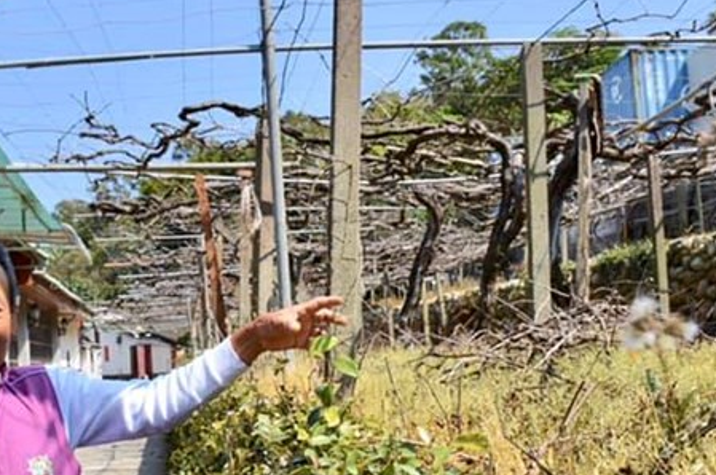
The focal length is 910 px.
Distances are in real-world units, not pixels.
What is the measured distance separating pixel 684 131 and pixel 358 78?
809cm

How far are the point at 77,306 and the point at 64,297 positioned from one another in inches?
143

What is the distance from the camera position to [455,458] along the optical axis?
2.30 metres

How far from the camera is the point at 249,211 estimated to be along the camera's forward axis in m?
9.17

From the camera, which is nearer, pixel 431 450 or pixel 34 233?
pixel 431 450

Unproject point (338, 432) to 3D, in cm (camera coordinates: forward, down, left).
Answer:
(230, 49, 5)

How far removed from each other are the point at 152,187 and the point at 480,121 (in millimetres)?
8039

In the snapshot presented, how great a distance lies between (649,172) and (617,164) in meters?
3.10

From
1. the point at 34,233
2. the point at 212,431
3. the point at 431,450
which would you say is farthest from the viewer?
the point at 34,233

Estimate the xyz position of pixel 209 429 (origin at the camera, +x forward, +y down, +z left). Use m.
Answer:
(4.50, 0.97, 0.75)

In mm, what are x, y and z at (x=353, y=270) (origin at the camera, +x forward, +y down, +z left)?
(4516, 163, 31)

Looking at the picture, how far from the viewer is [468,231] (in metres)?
17.3

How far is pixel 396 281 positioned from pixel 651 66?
772 centimetres

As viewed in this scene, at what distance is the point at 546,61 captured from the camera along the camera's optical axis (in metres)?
8.57

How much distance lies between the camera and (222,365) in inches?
92.4

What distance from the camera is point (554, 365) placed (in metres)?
3.64

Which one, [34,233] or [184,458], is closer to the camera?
[184,458]

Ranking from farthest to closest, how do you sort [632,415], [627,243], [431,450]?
[627,243] > [632,415] > [431,450]

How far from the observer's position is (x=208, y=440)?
4211mm

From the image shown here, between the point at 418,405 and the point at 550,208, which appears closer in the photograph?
the point at 418,405

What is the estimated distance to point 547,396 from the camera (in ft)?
11.1

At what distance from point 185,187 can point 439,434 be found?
11.7m

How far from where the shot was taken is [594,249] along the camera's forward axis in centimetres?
1989
